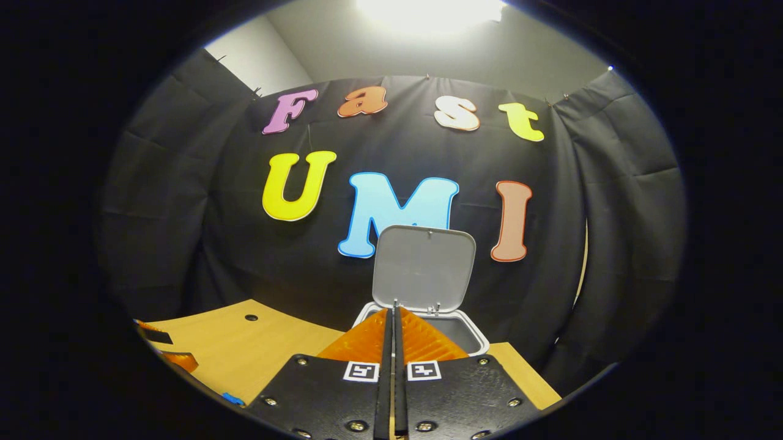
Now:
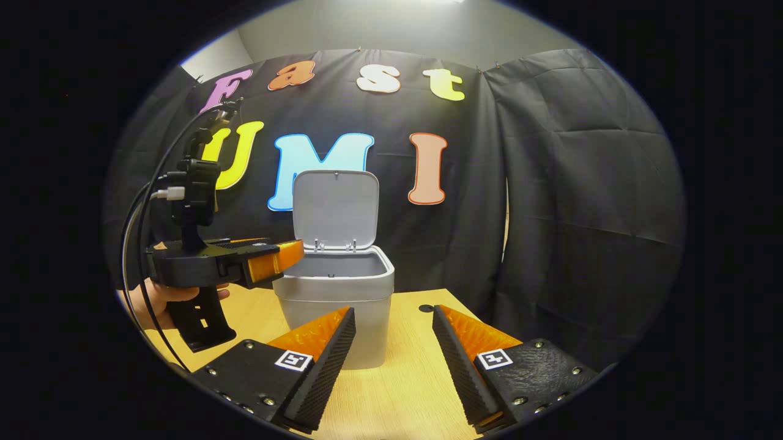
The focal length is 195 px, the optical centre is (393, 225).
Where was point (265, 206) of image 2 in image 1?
[335, 248]
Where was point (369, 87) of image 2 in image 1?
[448, 123]
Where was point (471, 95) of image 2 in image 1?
[548, 134]
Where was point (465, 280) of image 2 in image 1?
[529, 334]
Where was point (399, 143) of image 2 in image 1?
[485, 192]
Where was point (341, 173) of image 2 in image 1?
[435, 232]
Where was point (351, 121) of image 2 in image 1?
[432, 162]
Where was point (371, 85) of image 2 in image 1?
[450, 121]
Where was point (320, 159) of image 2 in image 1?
[401, 204]
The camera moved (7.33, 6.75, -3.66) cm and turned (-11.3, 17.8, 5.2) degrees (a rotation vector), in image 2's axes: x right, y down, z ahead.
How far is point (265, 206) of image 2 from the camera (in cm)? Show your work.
Same point in image 1: (335, 248)
Lens distortion: too large to triangulate
Depth ≈ 56.0 cm
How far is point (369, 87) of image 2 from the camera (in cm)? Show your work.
Same point in image 1: (448, 123)
Lens distortion: too large to triangulate
Depth ≈ 58.0 cm
